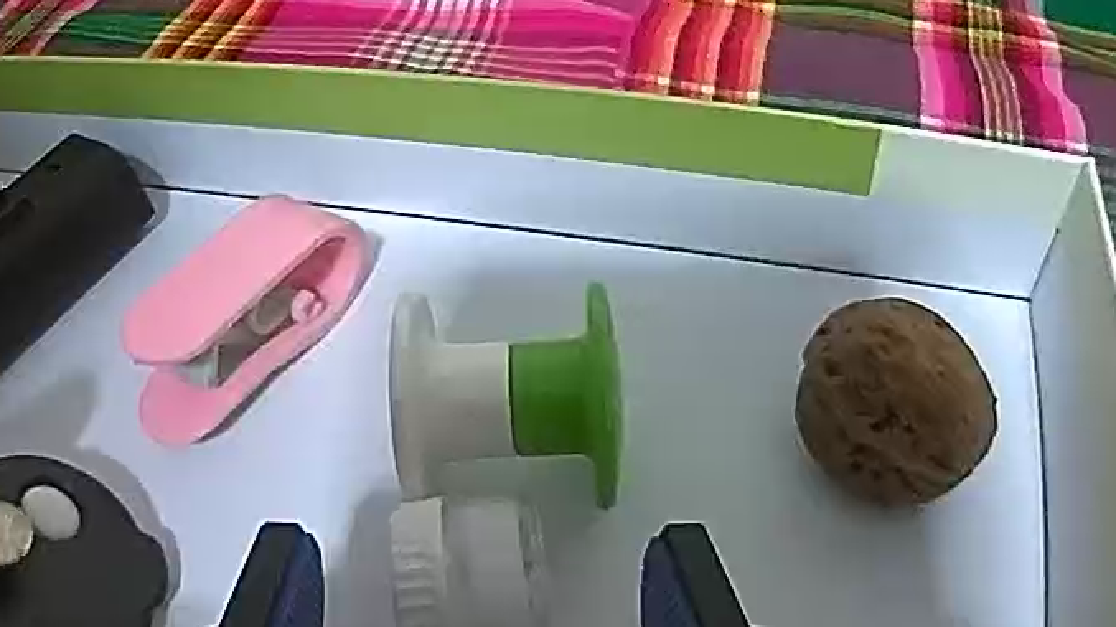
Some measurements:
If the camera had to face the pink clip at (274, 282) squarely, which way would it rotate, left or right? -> Left.
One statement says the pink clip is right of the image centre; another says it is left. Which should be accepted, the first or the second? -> The second.
